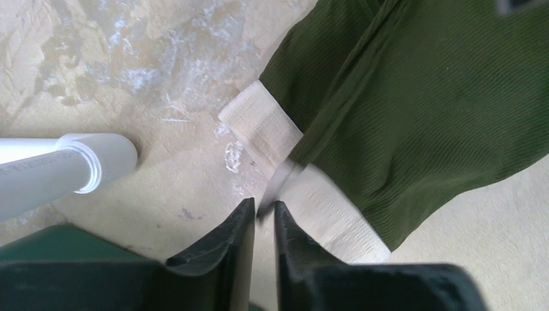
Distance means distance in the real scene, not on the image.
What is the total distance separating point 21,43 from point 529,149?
0.35 meters

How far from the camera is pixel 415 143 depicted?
6.55 inches

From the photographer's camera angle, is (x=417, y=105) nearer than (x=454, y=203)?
Yes

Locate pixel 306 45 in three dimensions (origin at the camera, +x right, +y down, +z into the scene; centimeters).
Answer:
(1.8, -7.0, 17.7)

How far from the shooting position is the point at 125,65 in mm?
201

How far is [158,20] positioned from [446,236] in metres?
0.26

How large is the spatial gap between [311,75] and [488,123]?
0.11 m

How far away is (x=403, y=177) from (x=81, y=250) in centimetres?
23.9

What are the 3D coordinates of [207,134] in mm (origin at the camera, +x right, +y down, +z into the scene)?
(-52, -16, 205)

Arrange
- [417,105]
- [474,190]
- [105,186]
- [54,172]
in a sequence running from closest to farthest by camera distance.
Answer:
[54,172] < [417,105] < [474,190] < [105,186]

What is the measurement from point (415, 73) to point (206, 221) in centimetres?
18.0

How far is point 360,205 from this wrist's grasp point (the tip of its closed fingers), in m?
0.06

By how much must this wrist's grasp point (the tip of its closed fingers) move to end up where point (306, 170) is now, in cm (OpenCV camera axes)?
(2.5, -1.6, 2.8)

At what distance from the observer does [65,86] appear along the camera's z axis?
0.21 metres

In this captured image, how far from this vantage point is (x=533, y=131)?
0.16m

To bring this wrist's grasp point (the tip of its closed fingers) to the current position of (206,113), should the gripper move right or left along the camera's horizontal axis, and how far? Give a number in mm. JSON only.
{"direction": "left", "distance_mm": 45}

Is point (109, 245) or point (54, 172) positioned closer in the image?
point (54, 172)

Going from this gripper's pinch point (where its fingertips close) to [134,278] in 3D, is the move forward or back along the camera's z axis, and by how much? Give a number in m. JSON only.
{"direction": "back", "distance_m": 0.109}

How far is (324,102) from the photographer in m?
0.17

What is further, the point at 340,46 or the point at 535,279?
the point at 535,279

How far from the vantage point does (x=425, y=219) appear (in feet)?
0.66

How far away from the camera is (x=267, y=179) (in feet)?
0.68

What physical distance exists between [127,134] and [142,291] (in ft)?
0.65

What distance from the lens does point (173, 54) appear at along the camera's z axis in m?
0.20

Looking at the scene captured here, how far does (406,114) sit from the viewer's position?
0.16 meters

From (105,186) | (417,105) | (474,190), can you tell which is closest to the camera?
(417,105)

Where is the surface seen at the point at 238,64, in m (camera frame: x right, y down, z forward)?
(-0.027, -0.063, 0.191)
